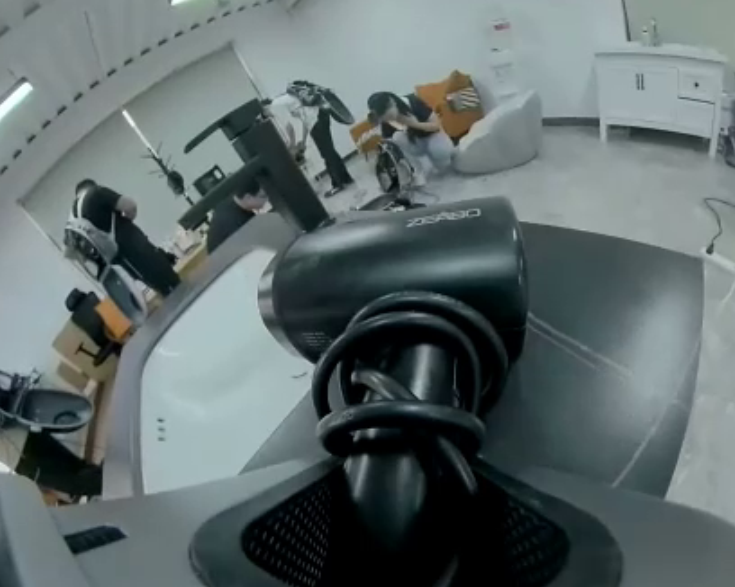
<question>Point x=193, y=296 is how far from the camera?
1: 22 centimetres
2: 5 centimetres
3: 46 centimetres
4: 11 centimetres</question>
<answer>3</answer>
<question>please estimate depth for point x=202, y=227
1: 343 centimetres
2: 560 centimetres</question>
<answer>1</answer>
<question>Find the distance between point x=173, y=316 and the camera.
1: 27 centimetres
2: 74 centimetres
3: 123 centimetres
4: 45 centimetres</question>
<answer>4</answer>
